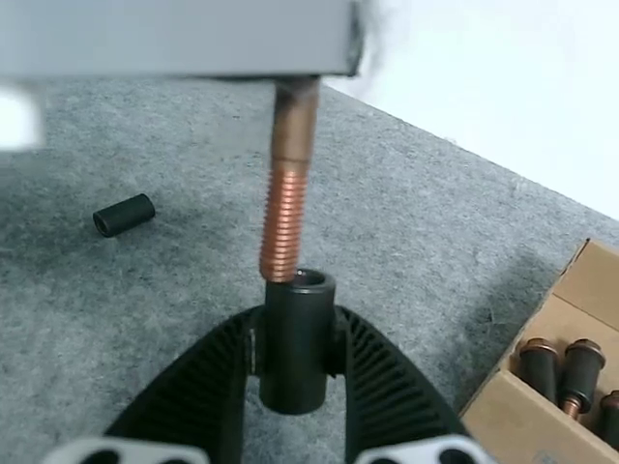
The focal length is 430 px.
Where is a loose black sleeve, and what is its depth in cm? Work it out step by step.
Position in the image: (124, 216)
Opposite edges: (118, 202), (129, 229)
Apparent size = √((129 - 118)² + (229 - 202)²) = 29 px
Real size ≈ 1.9 cm
Distance from the camera = focal length · real size / apparent size = 430 · 1.9 / 29 = 28.2 cm
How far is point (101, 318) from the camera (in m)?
0.230
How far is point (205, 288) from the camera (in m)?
0.257
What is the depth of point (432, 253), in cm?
32.1
